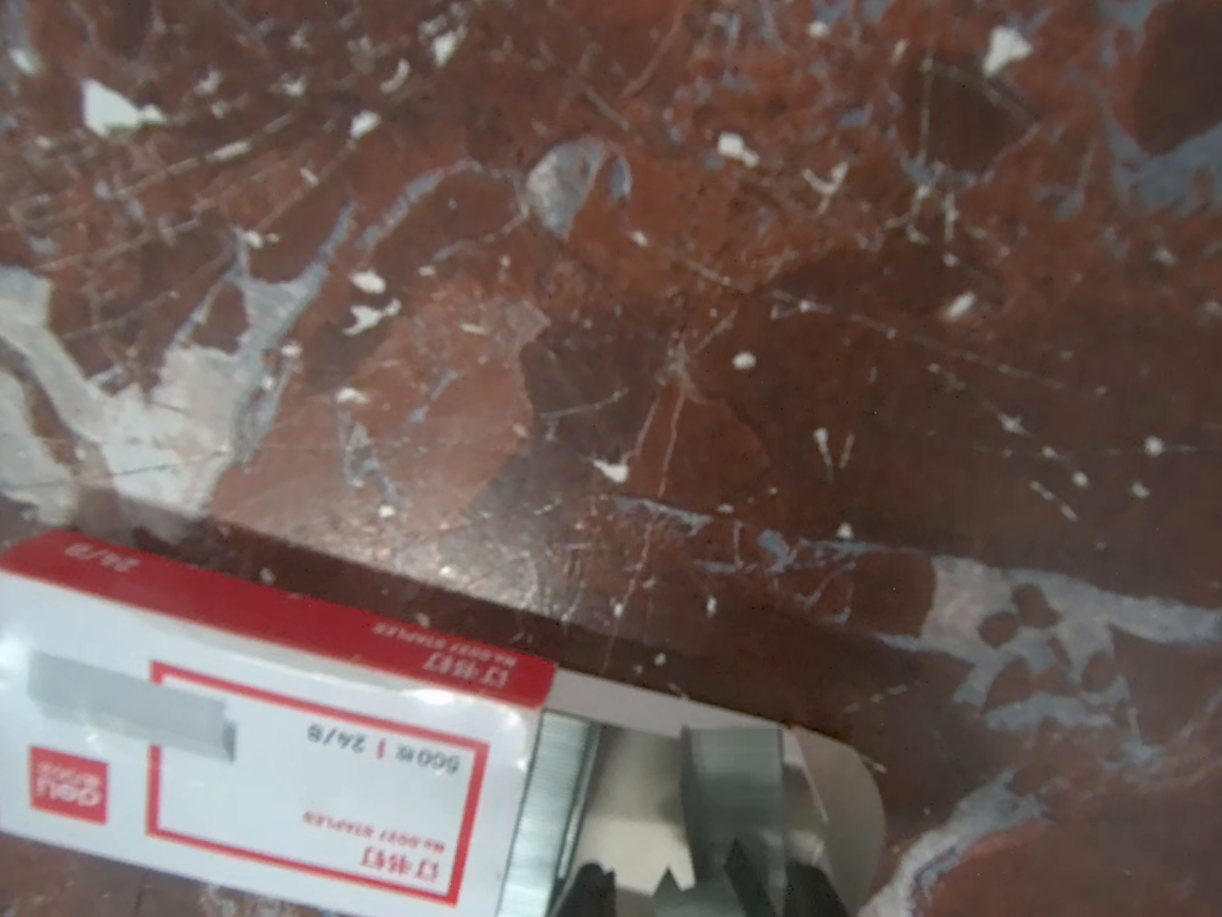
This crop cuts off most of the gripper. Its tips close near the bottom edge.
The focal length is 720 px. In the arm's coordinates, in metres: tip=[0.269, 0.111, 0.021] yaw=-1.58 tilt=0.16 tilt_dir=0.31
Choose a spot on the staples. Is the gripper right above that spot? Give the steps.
Staples: pixel (552, 805)
Where the gripper would land: (683, 891)
Error right in the picture ≈ -0.018 m
Error up in the picture ≈ 0.009 m
Picture right, in the arm's axes = (cos(yaw), sin(yaw)) = (cos(-1.58), sin(-1.58)) = (-0.009, -1.000)
Picture up, in the arm's axes = (-sin(yaw), cos(yaw)) = (1.000, -0.009)
Move = error right × picture right + error up × picture up = -0.018 × (-0.009, -1.000) + 0.009 × (1.000, -0.009) = (0.009, 0.018) m
New position = tip + move = (0.269, 0.111) + (0.009, 0.018) = (0.278, 0.129) m
Distance to move = √(0.009² + 0.018²) = 0.02012 m
Lined up (within 0.02 m)? 0.02012 ≥ 0.02, so no
